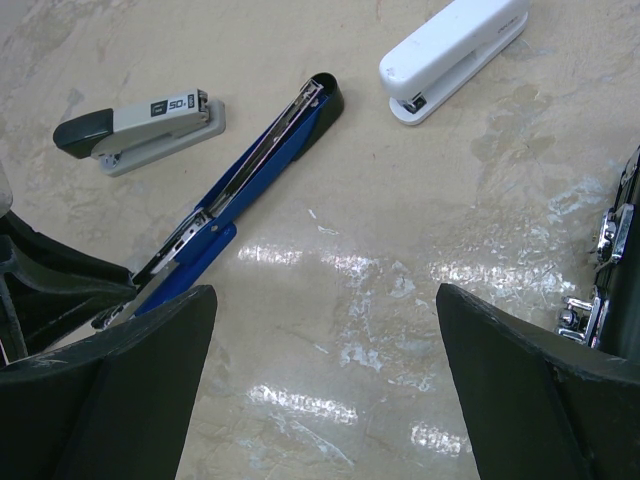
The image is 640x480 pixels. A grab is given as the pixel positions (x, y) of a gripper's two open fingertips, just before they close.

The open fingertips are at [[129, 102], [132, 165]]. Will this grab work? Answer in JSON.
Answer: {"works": true}

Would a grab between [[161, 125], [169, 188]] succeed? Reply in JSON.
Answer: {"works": false, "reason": "finger_hits_object"}

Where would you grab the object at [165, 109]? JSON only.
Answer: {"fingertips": [[137, 167], [141, 97]]}

